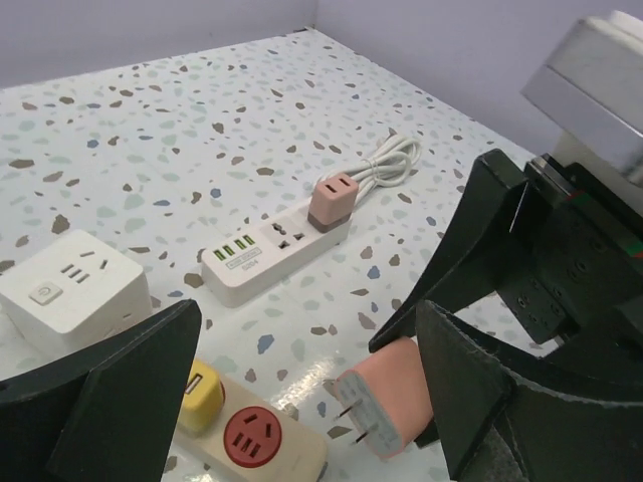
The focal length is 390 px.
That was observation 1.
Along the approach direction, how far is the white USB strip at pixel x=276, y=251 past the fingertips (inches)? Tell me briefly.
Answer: Around 5.9 inches forward.
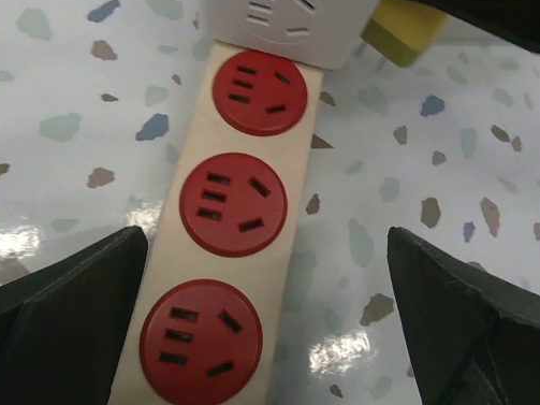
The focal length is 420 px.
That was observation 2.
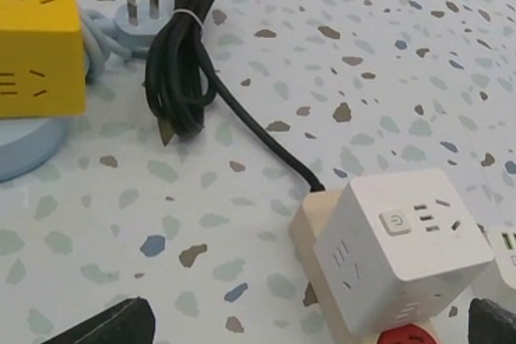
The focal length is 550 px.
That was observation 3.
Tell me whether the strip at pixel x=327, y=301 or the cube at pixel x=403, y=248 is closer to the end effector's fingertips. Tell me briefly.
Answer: Should be the cube.
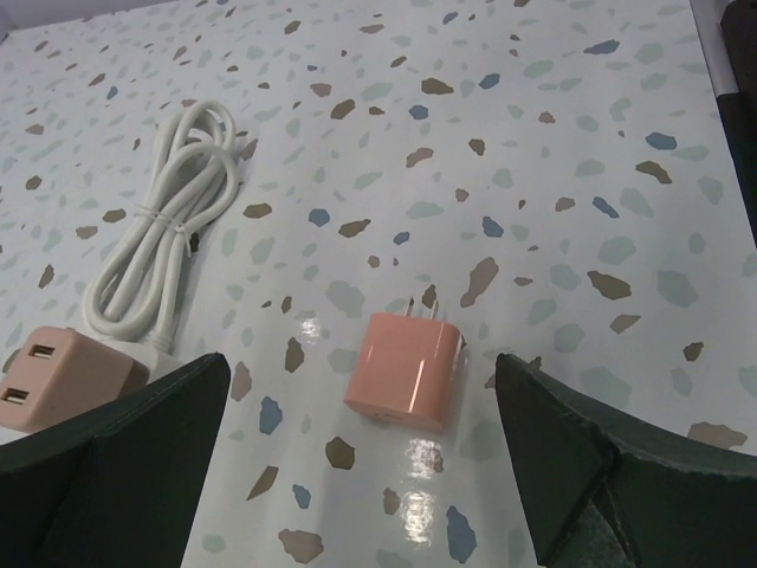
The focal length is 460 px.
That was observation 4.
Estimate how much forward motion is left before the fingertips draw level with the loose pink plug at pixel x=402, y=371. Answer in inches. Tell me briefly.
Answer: 0.8 inches along the approach axis.
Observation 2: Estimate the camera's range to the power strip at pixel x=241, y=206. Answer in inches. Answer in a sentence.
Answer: The depth is 5.3 inches.
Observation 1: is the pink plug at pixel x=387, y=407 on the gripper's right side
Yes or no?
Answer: yes
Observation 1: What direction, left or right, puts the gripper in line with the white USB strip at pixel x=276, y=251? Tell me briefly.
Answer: Confirmed: left.
